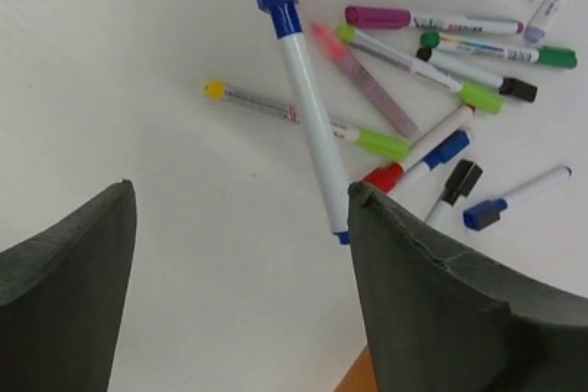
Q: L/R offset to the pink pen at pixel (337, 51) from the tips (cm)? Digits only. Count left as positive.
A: -5.4
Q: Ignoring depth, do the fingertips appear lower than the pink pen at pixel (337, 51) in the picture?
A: yes
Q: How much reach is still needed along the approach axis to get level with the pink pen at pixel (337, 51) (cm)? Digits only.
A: 16.0
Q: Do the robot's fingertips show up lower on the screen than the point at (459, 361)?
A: no
